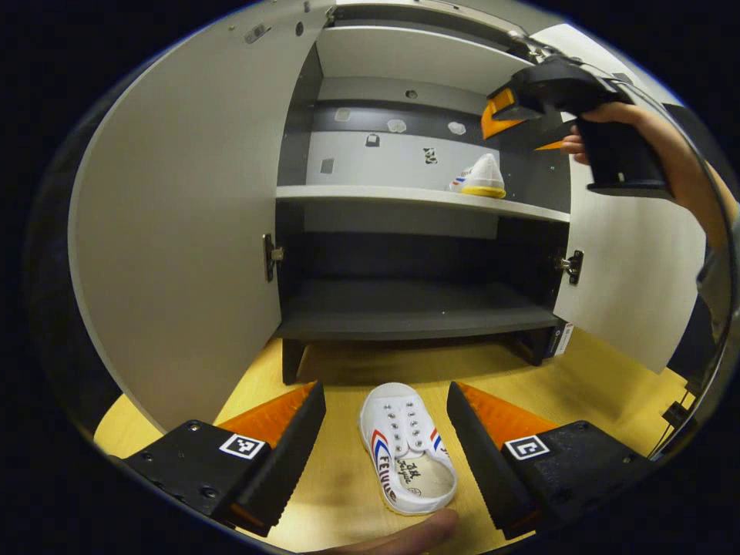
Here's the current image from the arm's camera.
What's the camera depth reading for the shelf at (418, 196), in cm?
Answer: About 27.4 centimeters.
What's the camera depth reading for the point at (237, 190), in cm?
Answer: About 17.9 centimeters.
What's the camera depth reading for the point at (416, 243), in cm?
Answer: About 52.6 centimeters.
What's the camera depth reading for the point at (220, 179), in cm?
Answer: About 14.9 centimeters.
